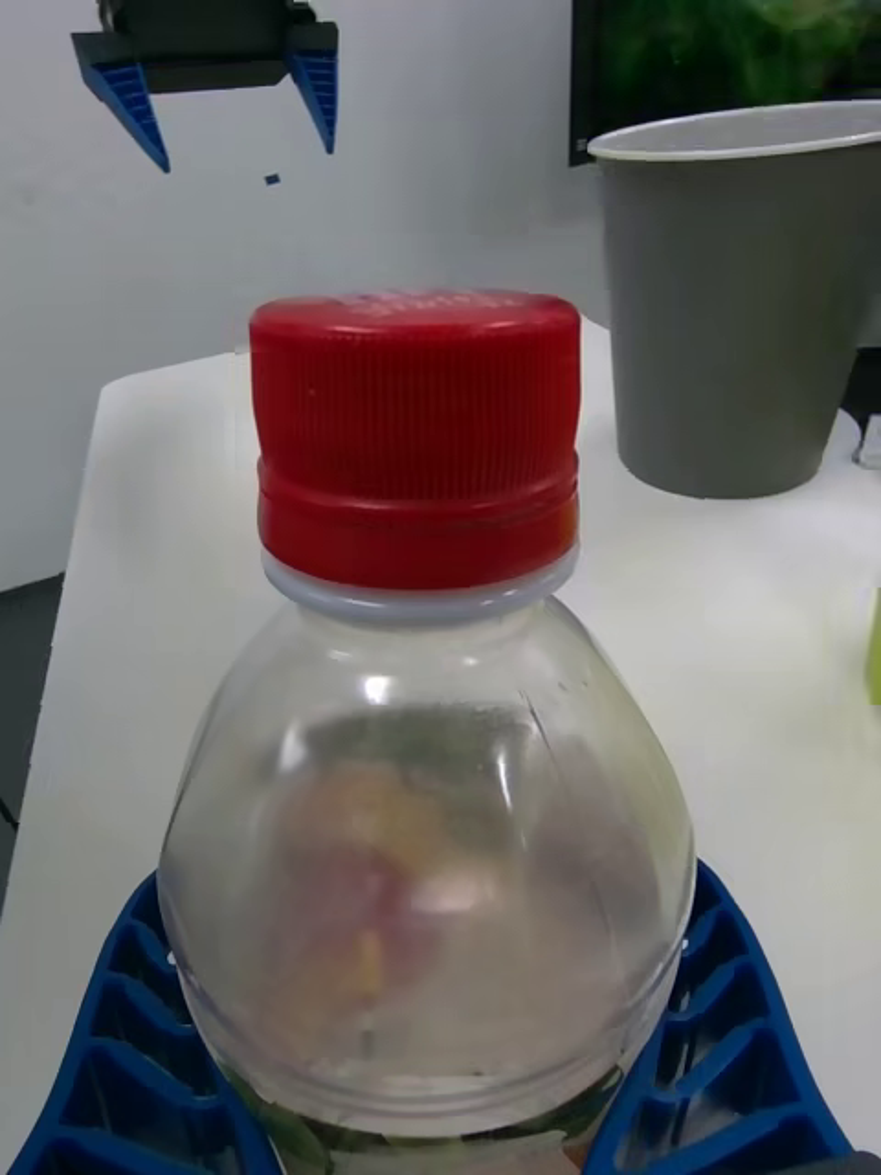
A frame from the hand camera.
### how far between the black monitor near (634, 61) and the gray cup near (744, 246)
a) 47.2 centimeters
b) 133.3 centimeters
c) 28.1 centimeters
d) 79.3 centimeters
b) 133.3 centimeters

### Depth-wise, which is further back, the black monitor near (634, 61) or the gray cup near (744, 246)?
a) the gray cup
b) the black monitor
b) the black monitor

